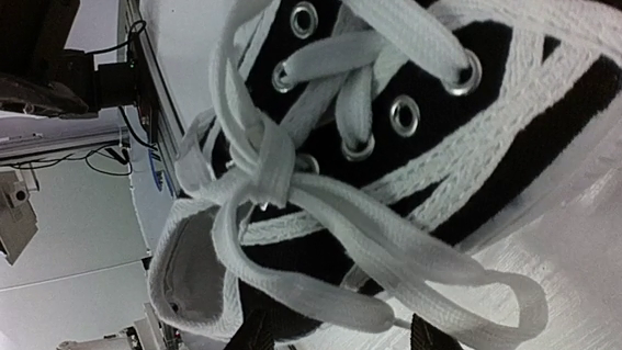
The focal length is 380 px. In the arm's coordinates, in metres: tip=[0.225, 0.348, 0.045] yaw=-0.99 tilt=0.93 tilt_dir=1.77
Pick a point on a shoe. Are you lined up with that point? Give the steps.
Shoe: pixel (454, 44)
Going straight down, the gripper lands at: (457, 263)
Gap right in the picture ≈ 0.027 m
Gap up in the picture ≈ 0.071 m
Picture right, in the arm's axes = (cos(yaw), sin(yaw)) = (cos(-0.99), sin(-0.99)) = (0.549, -0.836)
Picture up, in the arm's axes = (-sin(yaw), cos(yaw)) = (0.836, 0.549)
Move = gap right × picture right + gap up × picture up = 0.027 × (0.549, -0.836) + 0.071 × (0.836, 0.549) = (0.074, 0.016) m
Goal = tip + move = (0.225, 0.348) + (0.074, 0.016) = (0.299, 0.364) m
Length of the move = √(0.074² + 0.016²) = 0.076 m
Lined up (within 0.02 m)? 0.076 ≥ 0.02, so no
